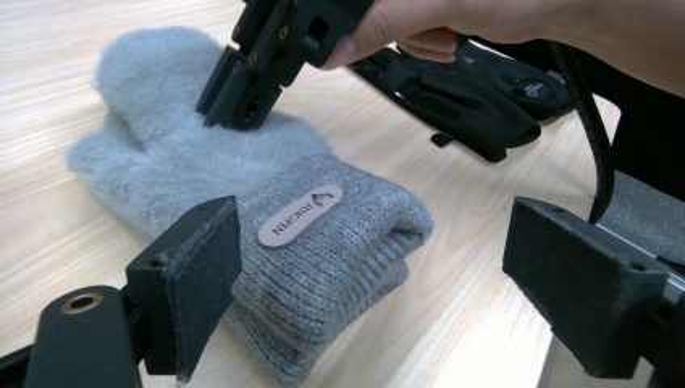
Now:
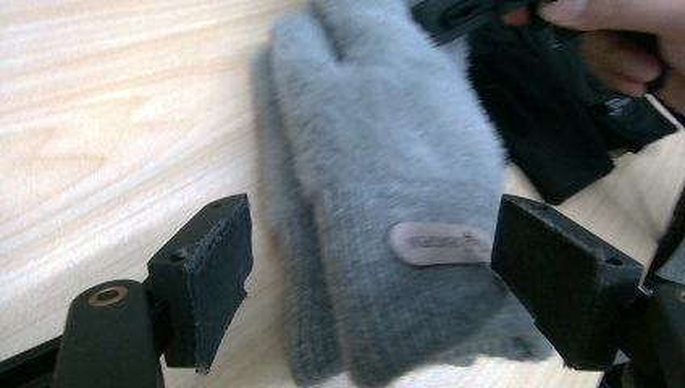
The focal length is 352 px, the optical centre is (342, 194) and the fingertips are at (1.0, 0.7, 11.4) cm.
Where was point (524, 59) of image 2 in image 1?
[445, 73]
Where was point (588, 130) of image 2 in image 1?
[510, 106]
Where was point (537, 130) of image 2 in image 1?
[466, 113]
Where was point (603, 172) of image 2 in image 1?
[528, 129]
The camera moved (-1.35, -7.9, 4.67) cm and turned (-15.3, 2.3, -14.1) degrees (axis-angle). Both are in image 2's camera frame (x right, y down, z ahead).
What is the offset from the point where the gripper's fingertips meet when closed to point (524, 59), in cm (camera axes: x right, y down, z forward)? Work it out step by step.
In image 1: (445, 73)
Lens distortion: small
Corrected for the turn = (445, 73) rotated by (15.3, -2.3, 14.1) degrees = (484, -9)
Parallax in y = -9 - 59 = -68 px
Pixels from centre = -9 - 194 = -203 px
Depth = (focal length × move down - pixels from centre × move ahead) / parallax = (352 × (-7.9) - (-203) × 4.67) / (-68) = (-2780.8 - (-948.01)) / (-68) = -1832.79 / (-68) = 27.0 cm
Right of the camera = (x - centre x) × depth / focal length = (524 - 342) × 27.0 / 352 = 14.0 cm
Down from the camera = (y - centre y) × depth / focal length = (59 - 194) × 27.0 / 352 = -10.4 cm
From the fingertips = (right, down, depth) - fingertips = (14.0, -10.4, 27.0) - (1.0, 0.7, 11.4) = (13.0, -11.1, 15.6) cm
Between the fingers? no
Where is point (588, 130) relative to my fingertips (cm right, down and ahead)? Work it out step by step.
In image 1: (510, 106)
Lens distortion: small
Corrected for the turn = (510, 106) rotated by (15.3, -2.3, 14.1) degrees = (537, 48)
Parallax in y = 48 - 130 = -82 px
Pixels from centre = 48 - 194 = -146 px
Depth = (focal length × move down - pixels from centre × move ahead) / parallax = (352 × (-7.9) - (-146) × 4.67) / (-82) = (-2780.8 - (-681.82)) / (-82) = -2098.98 / (-82) = 25.6 cm
Right of the camera ≈ 18.1 cm
Down from the camera ≈ -4.7 cm
From the fingertips = (right, down, depth) - fingertips = (18.1, -4.7, 25.6) - (1.0, 0.7, 11.4) = (17.1, -5.4, 14.2) cm
Between the fingers? no
